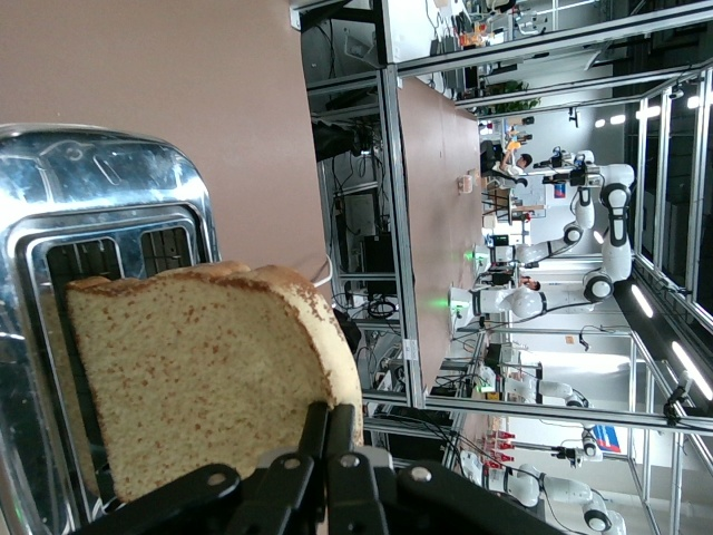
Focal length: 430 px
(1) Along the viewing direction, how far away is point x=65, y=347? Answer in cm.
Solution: I'd estimate 19.6 cm.
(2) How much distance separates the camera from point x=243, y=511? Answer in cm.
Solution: Roughly 9.0 cm.
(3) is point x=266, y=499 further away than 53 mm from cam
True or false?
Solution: True
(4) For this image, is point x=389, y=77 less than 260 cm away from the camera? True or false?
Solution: True
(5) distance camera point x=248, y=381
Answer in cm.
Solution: It's about 16.3 cm away.
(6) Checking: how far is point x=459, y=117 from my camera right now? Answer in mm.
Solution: I'd estimate 2446 mm.
